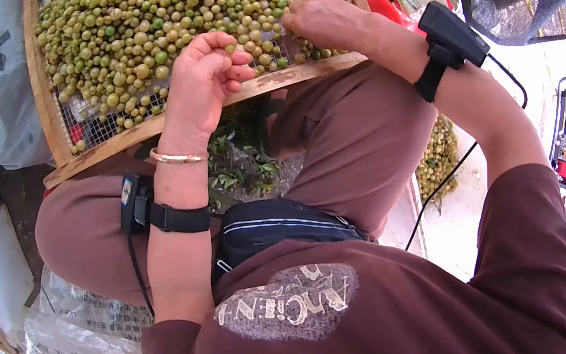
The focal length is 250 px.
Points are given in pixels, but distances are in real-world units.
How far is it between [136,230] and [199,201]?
0.267ft

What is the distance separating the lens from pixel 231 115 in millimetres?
590

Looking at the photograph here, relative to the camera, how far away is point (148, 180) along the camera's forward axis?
0.243m

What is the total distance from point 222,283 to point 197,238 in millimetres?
79

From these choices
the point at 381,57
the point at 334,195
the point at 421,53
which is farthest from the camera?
the point at 334,195

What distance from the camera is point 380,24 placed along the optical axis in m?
0.221

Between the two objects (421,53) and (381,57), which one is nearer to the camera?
(421,53)

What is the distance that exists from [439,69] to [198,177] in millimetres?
264

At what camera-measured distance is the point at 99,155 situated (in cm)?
29.1

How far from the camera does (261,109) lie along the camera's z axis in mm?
584

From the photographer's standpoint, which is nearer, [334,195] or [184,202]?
[184,202]

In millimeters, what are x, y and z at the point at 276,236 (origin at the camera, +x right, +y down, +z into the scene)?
(-8, 72, 303)

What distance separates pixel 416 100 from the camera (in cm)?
25.3

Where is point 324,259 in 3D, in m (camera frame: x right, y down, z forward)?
(0.043, 0.086, 0.252)

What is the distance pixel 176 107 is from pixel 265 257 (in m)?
0.196

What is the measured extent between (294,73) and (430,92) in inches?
6.91

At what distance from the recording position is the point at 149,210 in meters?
0.236

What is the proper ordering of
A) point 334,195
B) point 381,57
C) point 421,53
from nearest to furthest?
point 421,53, point 381,57, point 334,195

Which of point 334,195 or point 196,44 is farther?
point 334,195

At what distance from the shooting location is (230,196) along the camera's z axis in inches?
26.11

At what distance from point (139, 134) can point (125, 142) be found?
2.5cm

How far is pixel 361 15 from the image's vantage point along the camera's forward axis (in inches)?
9.01

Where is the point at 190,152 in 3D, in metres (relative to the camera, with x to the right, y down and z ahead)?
(-0.090, -0.023, 0.235)
